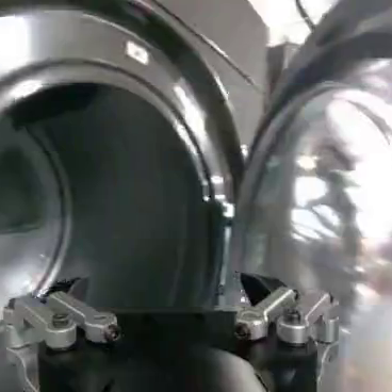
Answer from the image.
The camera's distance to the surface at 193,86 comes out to 52.7 centimeters.
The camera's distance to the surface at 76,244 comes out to 101.1 centimeters.
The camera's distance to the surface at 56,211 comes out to 103.7 centimeters.
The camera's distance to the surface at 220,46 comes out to 56.5 centimeters.
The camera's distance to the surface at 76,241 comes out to 101.4 centimeters.
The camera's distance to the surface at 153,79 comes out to 46.8 centimeters.
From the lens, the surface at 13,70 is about 30.4 centimeters away.
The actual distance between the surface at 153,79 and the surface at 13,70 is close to 20.2 centimeters.
